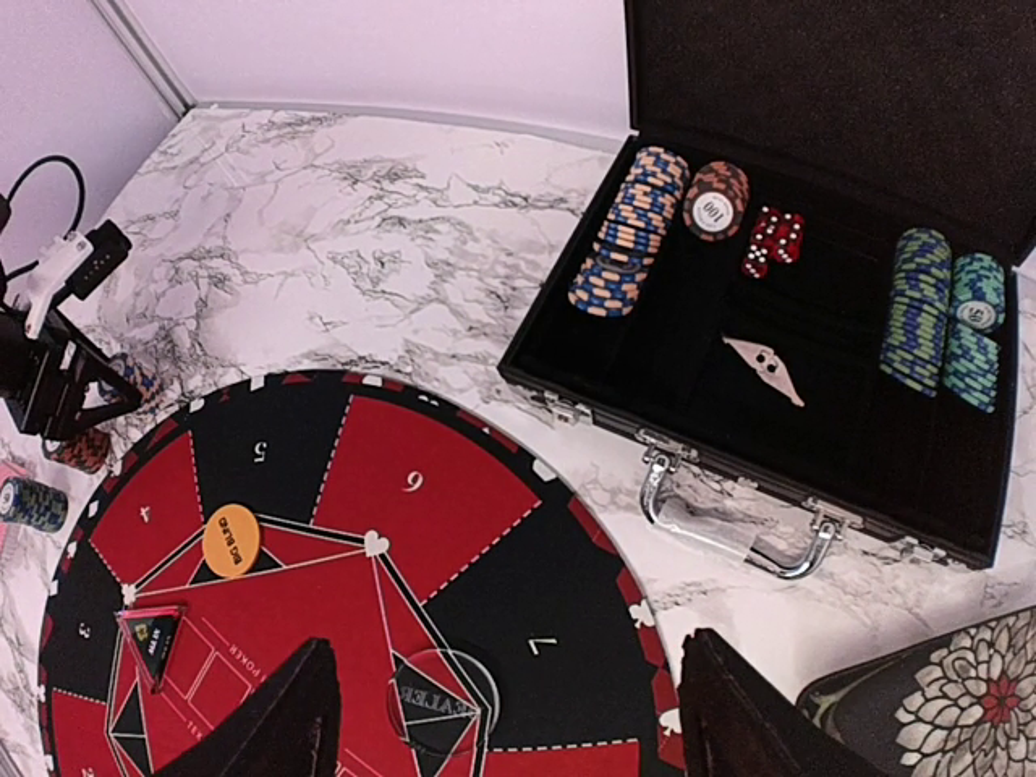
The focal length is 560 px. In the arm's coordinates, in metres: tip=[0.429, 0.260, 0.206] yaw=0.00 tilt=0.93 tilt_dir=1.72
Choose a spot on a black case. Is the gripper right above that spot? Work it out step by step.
Black case: pixel (876, 120)
Spot straight below the gripper: (580, 651)
Offset right in the image ~ 0.208 m
Offset up in the image ~ 0.259 m
Image right, in the arm's axes = (cos(yaw), sin(yaw)) = (cos(0.00), sin(0.00)) = (1.000, 0.000)
Image up, in the arm's axes = (-sin(yaw), cos(yaw)) = (0.000, 1.000)
Move = offset right * image right + offset up * image up = 0.208 * (1.000, 0.000) + 0.259 * (0.000, 1.000) = (0.208, 0.259) m
Goal = tip + move = (0.429, 0.260) + (0.208, 0.259) = (0.637, 0.519) m
Length of the move = sqrt(0.208**2 + 0.259**2) = 0.332 m
Lined up (within 0.02 m)? 0.332 >= 0.02, so no
